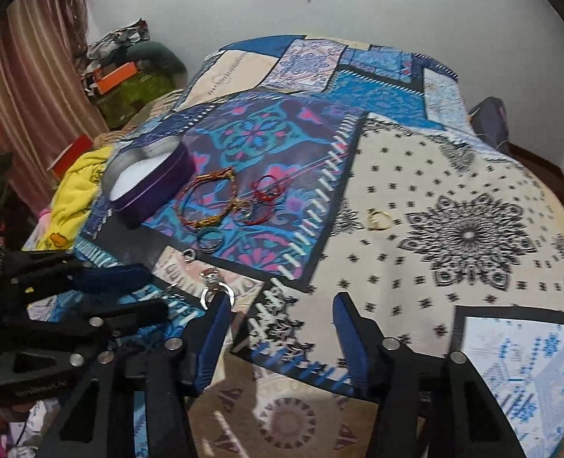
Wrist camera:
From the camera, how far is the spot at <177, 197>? Roughly 204 mm.
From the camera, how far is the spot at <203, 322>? Roughly 89 mm.
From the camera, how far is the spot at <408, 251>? Roughly 141 mm.
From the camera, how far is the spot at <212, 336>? Roughly 83 mm.
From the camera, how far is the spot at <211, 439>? Roughly 84 mm.
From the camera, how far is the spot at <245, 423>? Roughly 92 mm.
